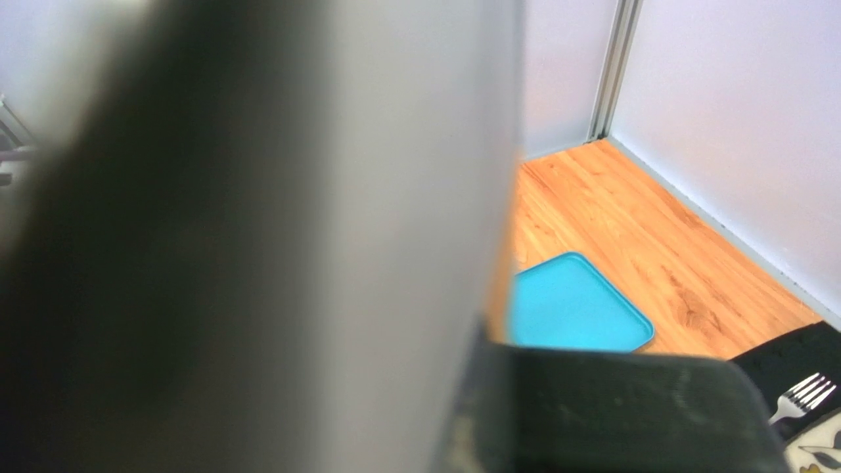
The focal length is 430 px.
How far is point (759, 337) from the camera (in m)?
0.577
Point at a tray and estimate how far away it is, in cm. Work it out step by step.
Location: (573, 314)
Opposite edges: (511, 297), (632, 303)
Apparent size = √((632 − 511)² + (303 − 297)²) = 121 px
Physical size ≈ 17.5 cm
Distance = focal length × physical size / apparent size = 430 × 17.5 / 121 = 62.2 cm
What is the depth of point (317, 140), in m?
0.368
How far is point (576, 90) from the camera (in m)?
0.877
